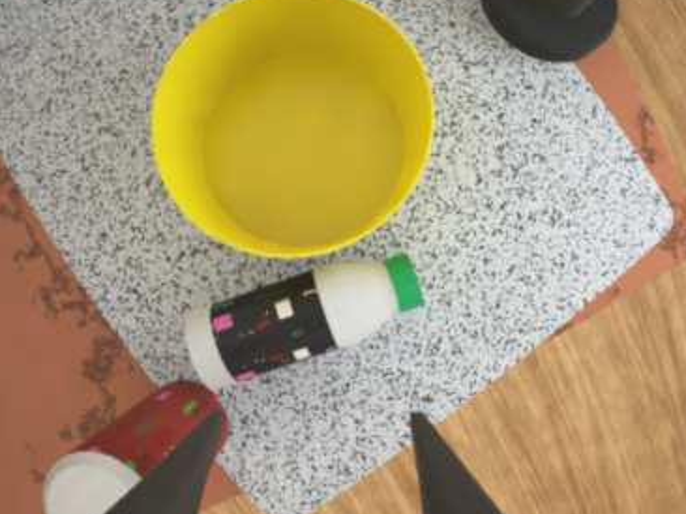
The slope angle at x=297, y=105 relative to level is 0°.
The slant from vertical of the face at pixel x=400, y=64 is 3°.
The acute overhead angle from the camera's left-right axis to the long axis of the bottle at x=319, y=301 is 19°.
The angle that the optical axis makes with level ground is 90°.
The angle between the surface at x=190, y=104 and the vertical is 4°.
